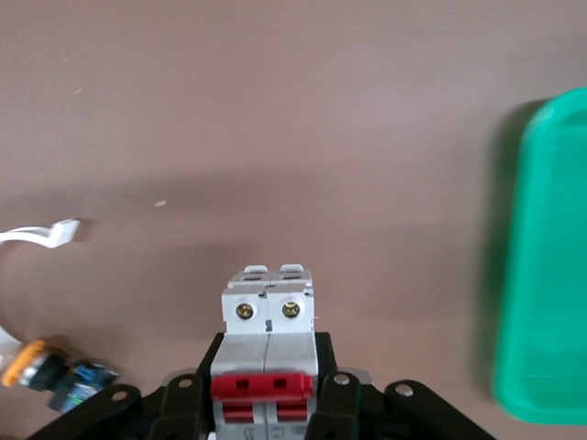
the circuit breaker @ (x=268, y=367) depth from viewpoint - 120 millimetres
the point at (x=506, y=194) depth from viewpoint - 279 millimetres
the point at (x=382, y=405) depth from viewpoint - 109 millimetres
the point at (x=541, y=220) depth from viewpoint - 261 millimetres
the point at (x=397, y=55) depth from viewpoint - 260 millimetres
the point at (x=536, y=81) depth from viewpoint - 261 millimetres
